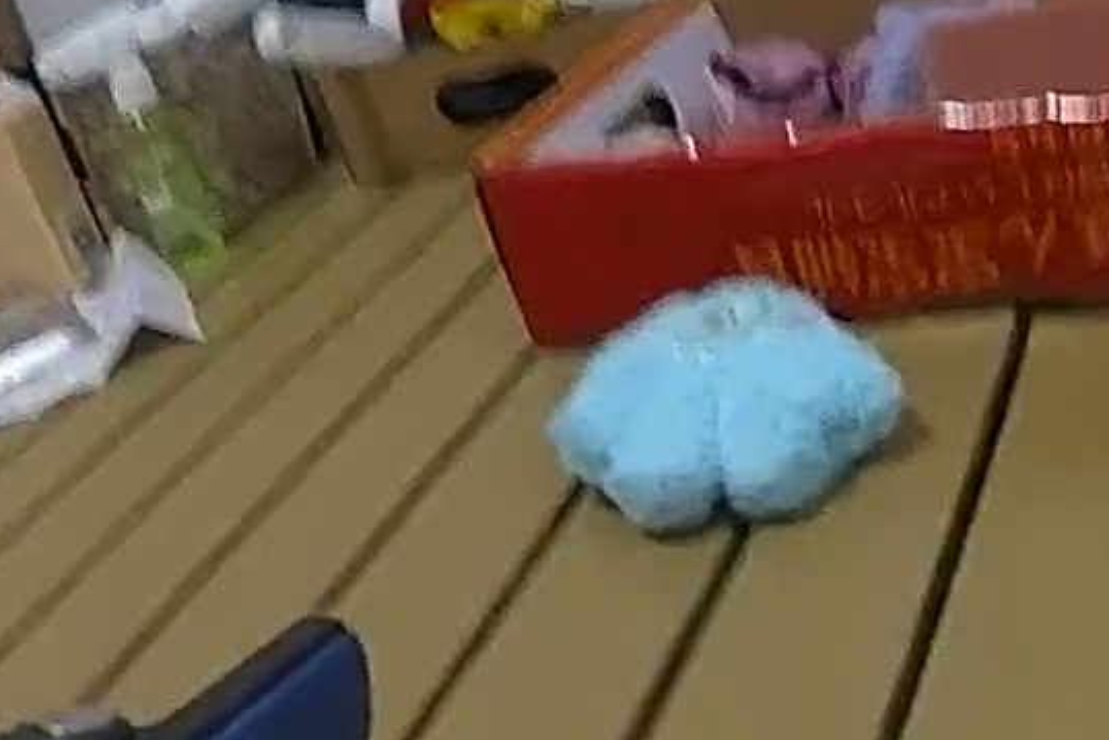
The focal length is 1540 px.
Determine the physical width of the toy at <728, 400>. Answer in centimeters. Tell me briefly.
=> Looks like 8.1 centimeters.
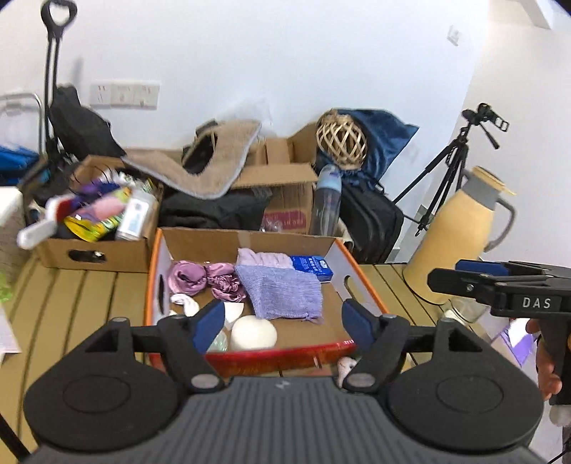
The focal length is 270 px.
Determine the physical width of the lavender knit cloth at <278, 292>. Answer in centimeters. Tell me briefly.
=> Looks like 7.5 centimeters.
